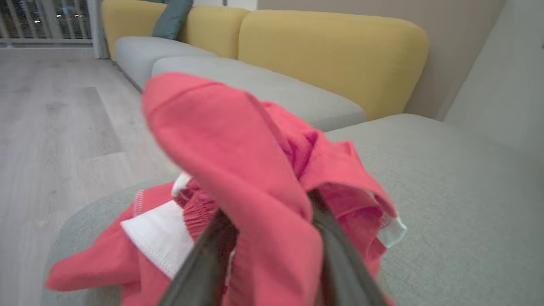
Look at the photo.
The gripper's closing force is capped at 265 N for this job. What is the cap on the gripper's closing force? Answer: 265 N
depth of the wooden floor seen at column 51, row 127 Answer: The wooden floor seen at column 51, row 127 has a depth from the camera of 114.2 centimeters.
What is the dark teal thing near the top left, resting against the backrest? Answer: A cushion
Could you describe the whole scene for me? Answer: A bunched pinkish-red cloth with some white parts fills the foreground, with blurry dark gripper fingers at the bottom edge. Behind it, a long sofa with grey seats and yellow backrests stretches along a wall. Pale wood-look flooring covers the left side, leading to a railing in the far background.
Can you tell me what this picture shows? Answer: A crumpled pinkish-red piece of fabric is held up close to the camera, above a grey sofa with yellow back cushions.
